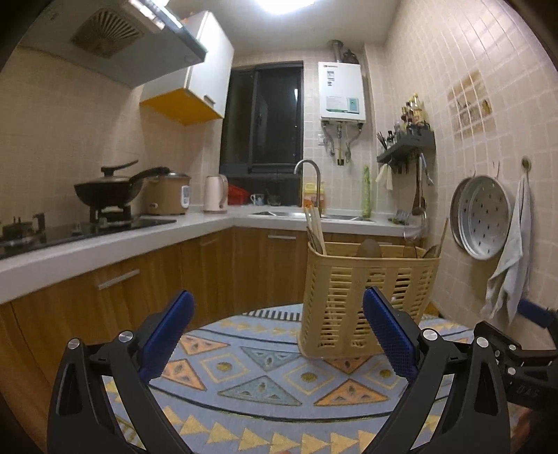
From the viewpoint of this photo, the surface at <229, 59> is 49 inches away.
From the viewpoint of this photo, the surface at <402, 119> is 40 inches away.
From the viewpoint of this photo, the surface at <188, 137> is 57 inches away.
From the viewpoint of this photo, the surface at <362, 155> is 58 inches away.
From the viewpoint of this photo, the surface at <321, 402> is 7 inches away.
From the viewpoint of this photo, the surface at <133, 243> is 17 inches away.
